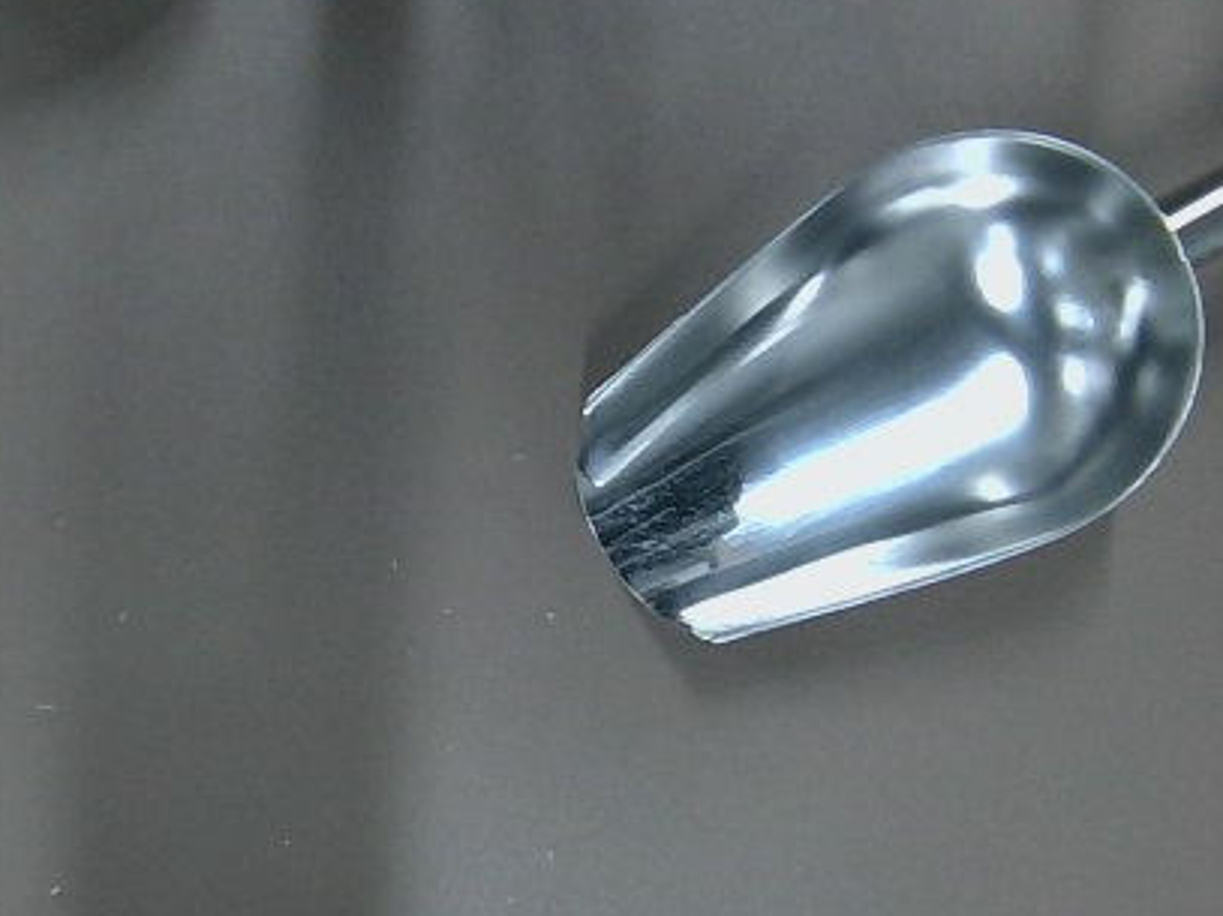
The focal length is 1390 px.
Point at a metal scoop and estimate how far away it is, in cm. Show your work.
Pixel: (951, 364)
Edges: (945, 140), (1090, 518)
Size in the image = √((1090 - 945)² + (518 - 140)²) = 405 px
True size ≈ 9.3 cm
Depth = focal length · true size / size in the image = 1390 · 9.3 / 405 = 31.9 cm
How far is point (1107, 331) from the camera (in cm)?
32.1
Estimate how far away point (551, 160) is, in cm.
36.1
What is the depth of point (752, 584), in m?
0.34
